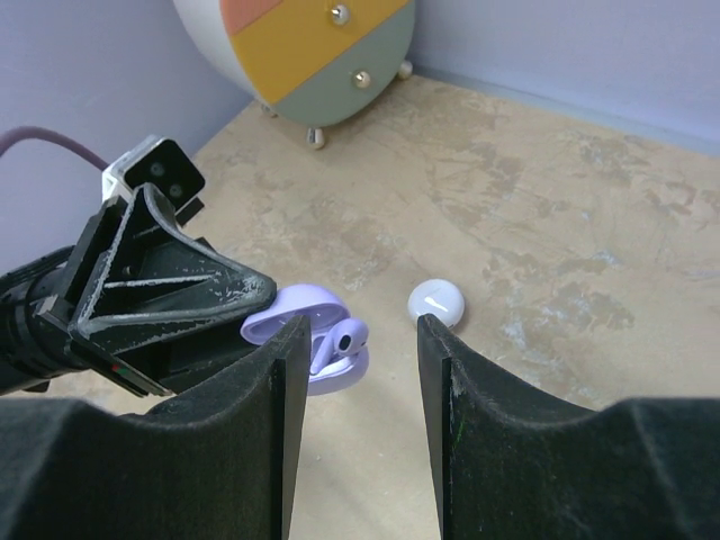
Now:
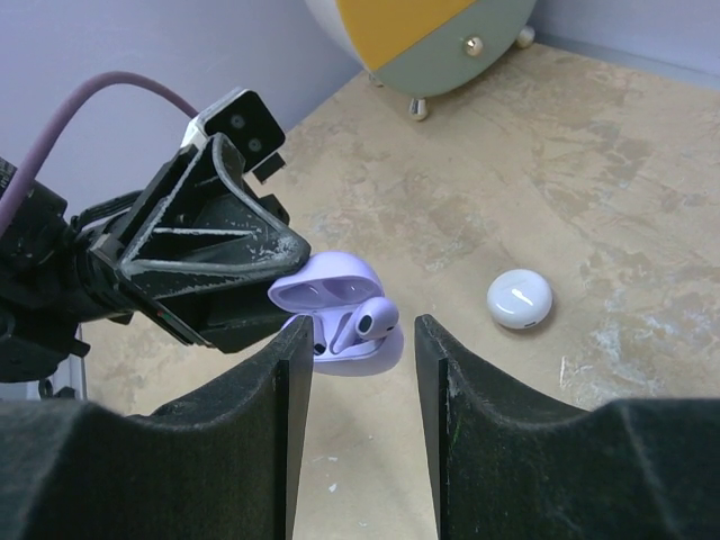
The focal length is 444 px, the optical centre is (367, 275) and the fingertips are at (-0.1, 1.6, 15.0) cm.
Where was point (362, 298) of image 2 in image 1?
[327, 322]
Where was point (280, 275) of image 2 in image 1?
[252, 312]
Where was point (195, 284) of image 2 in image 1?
[162, 332]
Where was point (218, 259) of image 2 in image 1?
[183, 305]
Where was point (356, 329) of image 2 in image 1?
[335, 348]
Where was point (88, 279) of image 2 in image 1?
[11, 347]
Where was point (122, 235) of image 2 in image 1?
[66, 295]
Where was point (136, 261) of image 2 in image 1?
[96, 319]
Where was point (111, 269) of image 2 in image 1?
[62, 331]
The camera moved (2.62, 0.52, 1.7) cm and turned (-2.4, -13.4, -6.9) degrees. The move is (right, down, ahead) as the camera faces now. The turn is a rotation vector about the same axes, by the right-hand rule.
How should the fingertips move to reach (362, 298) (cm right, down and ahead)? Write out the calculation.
Same point in image 1: (327, 322)
Lens distortion: small
Without the rotation = (327, 322) rotated by (2.4, 13.4, 6.9) degrees = (427, 305)
Parallax in x = 427 − 362 = 65 px
Pixels from centre = 427 − 367 = 60 px
Depth = (focal length × move right − pixels from centre × move ahead) / parallax = (444 × 2.62 − 60 × 1.7) / 65 = (1163.28 − 102) / 65 = 1061.28 / 65 = 16.3 cm
Right of the camera = (x − centre x) × depth / focal length = (362 − 367) × 16.3 / 444 = -0.2 cm
Down from the camera = (y − centre y) × depth / focal length = (298 − 275) × 16.3 / 444 = 0.8 cm
From the fingertips = (right, down, depth) − fingertips = (-0.2, 0.8, 16.3) − (-0.1, 1.6, 15.0) = (-0.1, -0.8, 1.3) cm
Between the fingers? maybe
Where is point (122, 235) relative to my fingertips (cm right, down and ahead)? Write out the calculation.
Same point in image 1: (66, 295)
Lens distortion: small
Without the rotation = (66, 295) rotated by (2.4, 13.4, 6.9) degrees = (199, 249)
Parallax in x = 199 − 122 = 77 px
Pixels from centre = 199 − 367 = -168 px
Depth = (focal length × move right − pixels from centre × move ahead) / parallax = (444 × 2.62 − (-168) × 1.7) / 77 = (1163.28 − (-285.6)) / 77 = 1448.88 / 77 = 18.8 cm
Right of the camera = (x − centre x) × depth / focal length = (122 − 367) × 18.8 / 444 = -10.4 cm
Down from the camera = (y − centre y) × depth / focal length = (235 − 275) × 18.8 / 444 = -1.7 cm
From the fingertips = (right, down, depth) − fingertips = (-10.4, -1.7, 18.8) − (-0.1, 1.6, 15.0) = (-10.3, -3.3, 3.8) cm
Between the fingers? no
